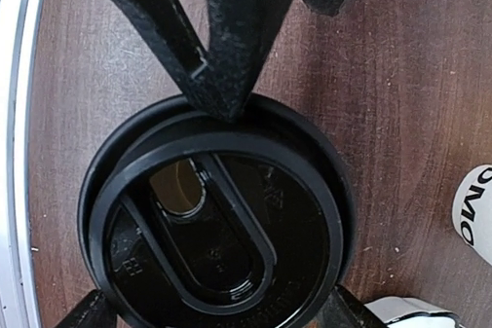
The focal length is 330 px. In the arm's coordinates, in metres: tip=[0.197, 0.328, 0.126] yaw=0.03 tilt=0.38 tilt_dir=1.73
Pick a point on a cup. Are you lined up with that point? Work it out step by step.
Cup: at (485, 206)
Where the gripper would land: (217, 307)
Error right in the picture ≈ 0.168 m
Error up in the picture ≈ 0.002 m
Picture right, in the arm's axes = (cos(yaw), sin(yaw)) = (cos(0.03), sin(0.03)) = (1.000, 0.030)
Picture up, in the arm's axes = (-sin(yaw), cos(yaw)) = (-0.030, 1.000)
Move = error right · picture right + error up · picture up = 0.168 · (1.000, 0.030) + 0.002 · (-0.030, 1.000) = (0.168, 0.007) m
Target = tip + move = (0.197, 0.328) + (0.168, 0.007) = (0.365, 0.335) m
Length of the move = √(0.168² + 0.007²) = 0.168 m
Lined up (within 0.02 m)? 0.168 ≥ 0.02, so no
